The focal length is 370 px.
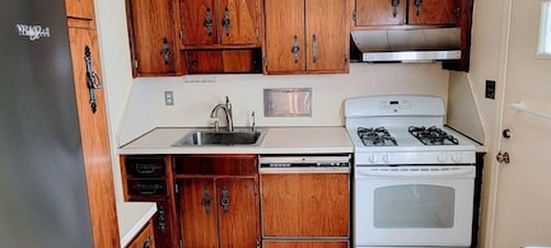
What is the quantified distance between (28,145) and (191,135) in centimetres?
218

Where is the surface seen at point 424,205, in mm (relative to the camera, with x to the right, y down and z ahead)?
(980, 533, 2425)

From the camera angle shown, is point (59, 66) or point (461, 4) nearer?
point (59, 66)

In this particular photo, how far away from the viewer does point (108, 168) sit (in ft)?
3.79

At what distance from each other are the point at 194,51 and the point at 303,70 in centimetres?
87

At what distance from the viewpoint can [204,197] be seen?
8.64 ft

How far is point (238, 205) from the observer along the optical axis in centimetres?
263

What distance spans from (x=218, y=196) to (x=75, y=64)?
1.78 metres

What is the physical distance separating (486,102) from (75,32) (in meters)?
2.28

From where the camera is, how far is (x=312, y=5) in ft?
8.42

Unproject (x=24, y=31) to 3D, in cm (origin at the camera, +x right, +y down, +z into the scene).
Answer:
(-49, -18, 74)

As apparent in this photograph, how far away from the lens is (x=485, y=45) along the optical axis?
89.6 inches

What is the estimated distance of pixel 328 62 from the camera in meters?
2.65

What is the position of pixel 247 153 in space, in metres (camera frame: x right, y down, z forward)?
(-0.19, 0.20, 2.52)

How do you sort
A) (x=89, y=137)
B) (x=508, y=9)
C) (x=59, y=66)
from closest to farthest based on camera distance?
1. (x=59, y=66)
2. (x=89, y=137)
3. (x=508, y=9)

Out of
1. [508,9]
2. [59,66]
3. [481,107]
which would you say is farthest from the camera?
[481,107]

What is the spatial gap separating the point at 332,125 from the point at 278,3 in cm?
107

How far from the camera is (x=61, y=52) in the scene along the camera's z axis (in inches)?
34.0

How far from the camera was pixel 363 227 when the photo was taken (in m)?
2.47

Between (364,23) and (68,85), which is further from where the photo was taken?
(364,23)

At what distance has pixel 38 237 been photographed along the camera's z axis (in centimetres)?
78

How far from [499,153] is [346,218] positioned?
104 cm

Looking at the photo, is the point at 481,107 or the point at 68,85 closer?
the point at 68,85
